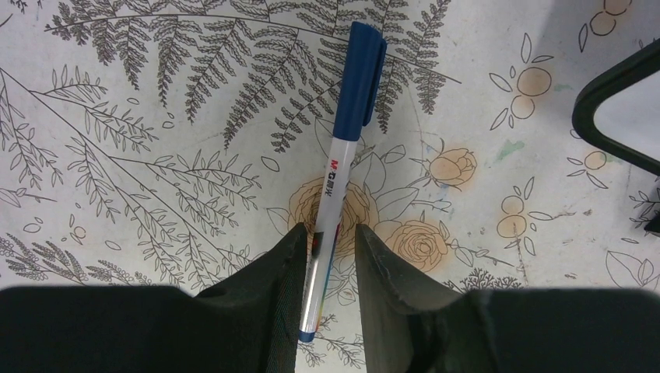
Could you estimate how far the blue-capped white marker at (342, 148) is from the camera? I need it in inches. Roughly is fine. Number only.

5

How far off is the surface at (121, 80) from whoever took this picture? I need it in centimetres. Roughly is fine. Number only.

14

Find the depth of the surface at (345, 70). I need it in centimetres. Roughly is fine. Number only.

12

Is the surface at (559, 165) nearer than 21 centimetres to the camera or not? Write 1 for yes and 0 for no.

1

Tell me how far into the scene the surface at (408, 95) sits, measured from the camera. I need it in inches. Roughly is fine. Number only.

5

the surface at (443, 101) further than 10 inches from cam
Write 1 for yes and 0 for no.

0

